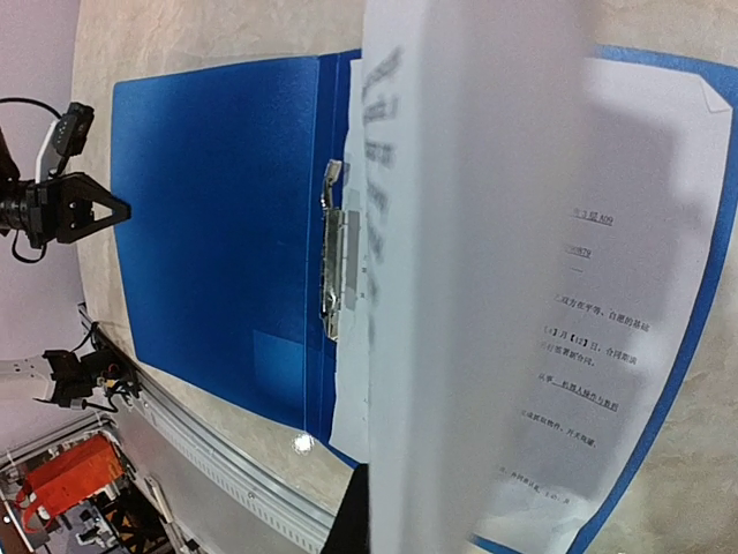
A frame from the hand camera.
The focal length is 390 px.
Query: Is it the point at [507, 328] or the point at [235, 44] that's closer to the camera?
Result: The point at [507, 328] is in front.
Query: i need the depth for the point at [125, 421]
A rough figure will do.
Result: It's about 0.73 metres away.
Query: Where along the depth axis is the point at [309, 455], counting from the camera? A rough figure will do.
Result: The point at [309, 455] sits about 0.35 metres away.
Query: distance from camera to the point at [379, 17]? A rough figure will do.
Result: I'd say 0.21 metres.
